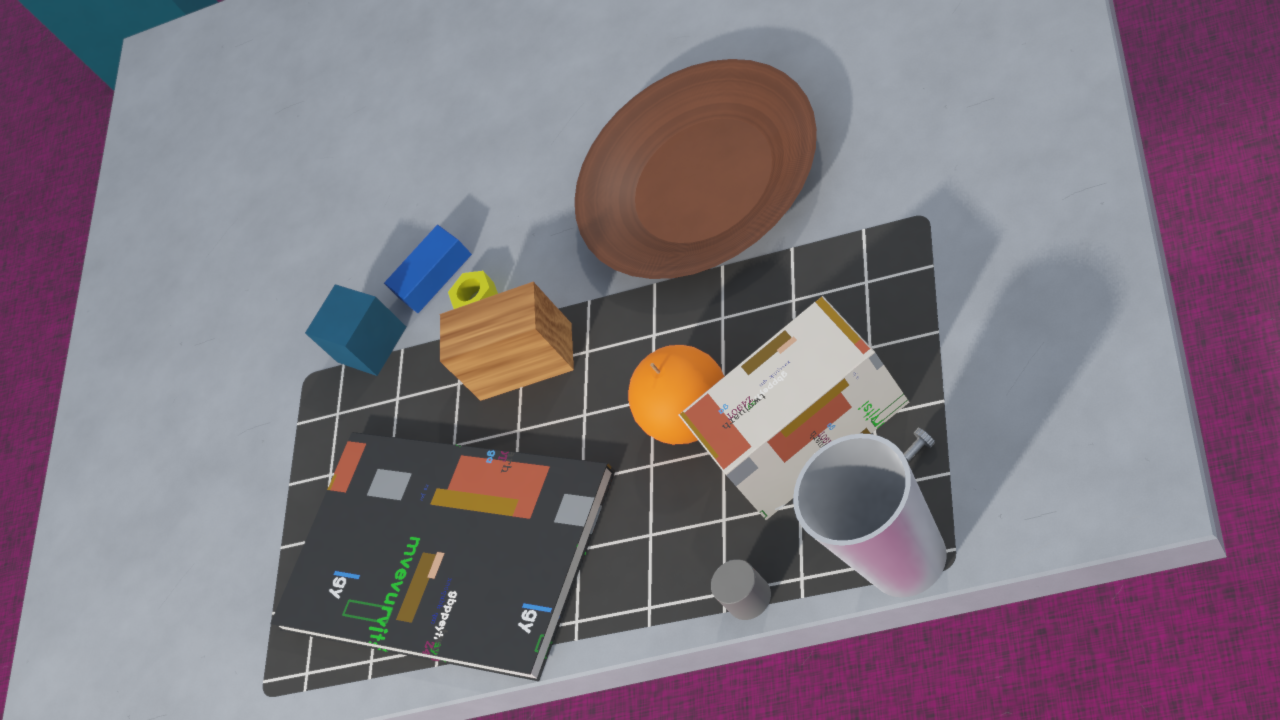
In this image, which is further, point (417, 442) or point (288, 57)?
point (288, 57)

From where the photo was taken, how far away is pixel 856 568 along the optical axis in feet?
3.80

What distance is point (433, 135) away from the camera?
1.60m

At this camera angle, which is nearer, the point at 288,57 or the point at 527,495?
the point at 527,495

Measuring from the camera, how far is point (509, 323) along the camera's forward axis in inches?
54.09

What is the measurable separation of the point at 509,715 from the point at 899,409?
96.5 cm

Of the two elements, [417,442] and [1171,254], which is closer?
[417,442]

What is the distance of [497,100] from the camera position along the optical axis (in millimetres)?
1588

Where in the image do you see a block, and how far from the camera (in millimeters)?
[506, 341], 1371 millimeters

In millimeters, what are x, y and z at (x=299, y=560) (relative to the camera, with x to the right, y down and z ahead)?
(-246, 145, 1411)

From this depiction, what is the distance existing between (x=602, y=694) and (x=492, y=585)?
0.78 metres

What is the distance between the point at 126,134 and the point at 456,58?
35.4 cm

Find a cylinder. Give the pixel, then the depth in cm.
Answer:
(740, 589), 121.7 cm

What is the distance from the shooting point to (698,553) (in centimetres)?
127.7

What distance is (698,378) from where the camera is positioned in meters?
1.28

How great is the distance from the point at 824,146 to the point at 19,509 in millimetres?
1594

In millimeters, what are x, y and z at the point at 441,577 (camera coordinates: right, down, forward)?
(-137, 150, 1345)

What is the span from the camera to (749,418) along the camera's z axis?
1.23 m

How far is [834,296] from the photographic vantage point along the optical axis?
1.33 meters
